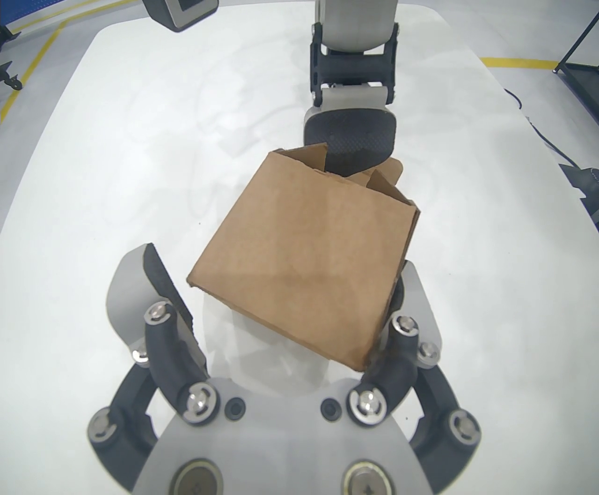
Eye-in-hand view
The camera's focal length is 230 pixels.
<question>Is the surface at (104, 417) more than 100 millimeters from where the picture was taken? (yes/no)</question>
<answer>No</answer>
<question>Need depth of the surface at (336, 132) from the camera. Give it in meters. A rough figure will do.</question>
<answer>Roughly 0.14 meters.</answer>
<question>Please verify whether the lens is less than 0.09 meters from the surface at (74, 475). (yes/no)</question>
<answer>No</answer>
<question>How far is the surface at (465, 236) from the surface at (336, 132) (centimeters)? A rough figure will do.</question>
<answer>It's about 15 centimeters.</answer>
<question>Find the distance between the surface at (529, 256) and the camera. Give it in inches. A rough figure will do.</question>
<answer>Close to 7 inches.</answer>
